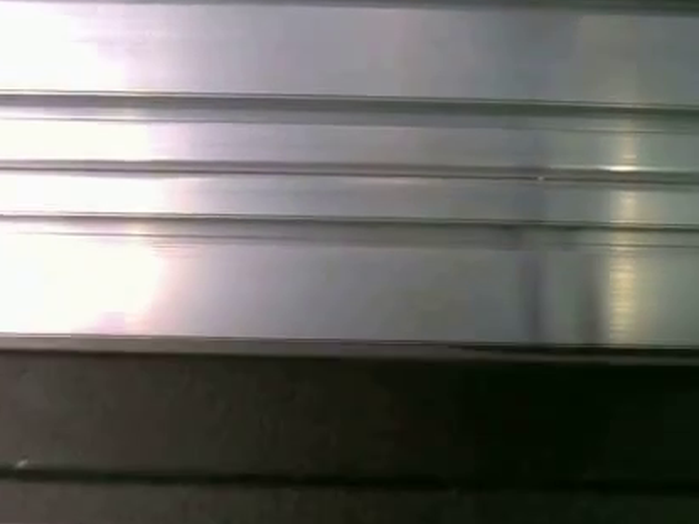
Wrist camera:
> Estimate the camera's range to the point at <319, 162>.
About 22.9 centimeters.
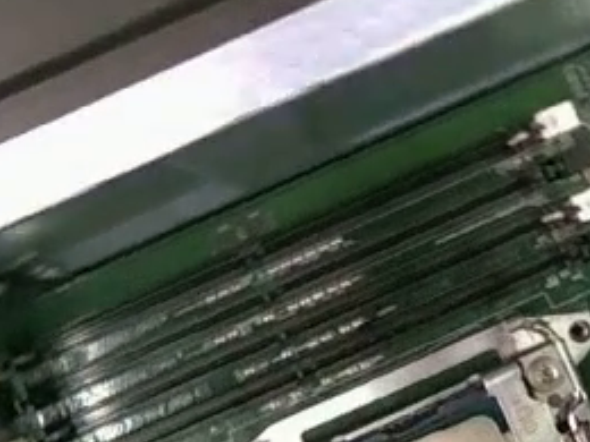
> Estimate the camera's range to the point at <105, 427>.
About 22.4 centimeters.
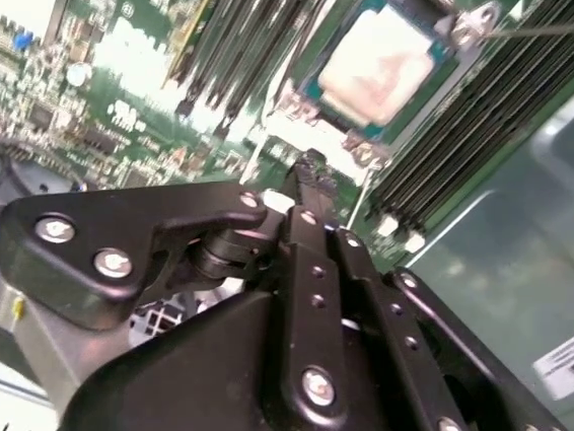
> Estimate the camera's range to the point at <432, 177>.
About 22.5 centimeters.
